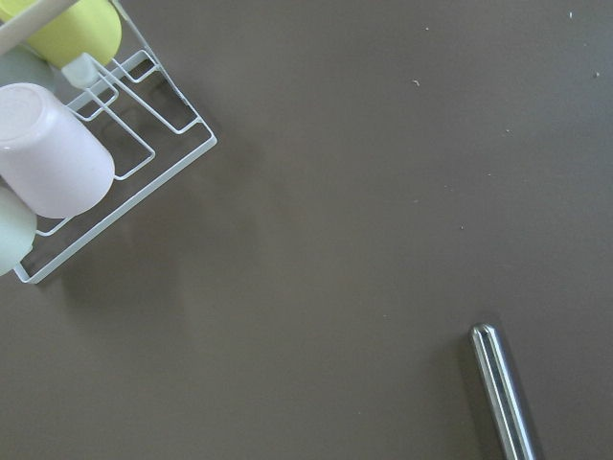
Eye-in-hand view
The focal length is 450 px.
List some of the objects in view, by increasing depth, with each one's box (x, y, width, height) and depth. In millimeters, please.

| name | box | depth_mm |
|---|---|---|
| white plastic cup | [0, 83, 115, 135] | 307 |
| white plastic cup | [0, 187, 36, 88] | 342 |
| shiny metal rod | [470, 324, 65, 136] | 359 |
| yellow plastic cup | [0, 0, 122, 68] | 361 |
| white wire cup rack | [13, 0, 203, 284] | 452 |

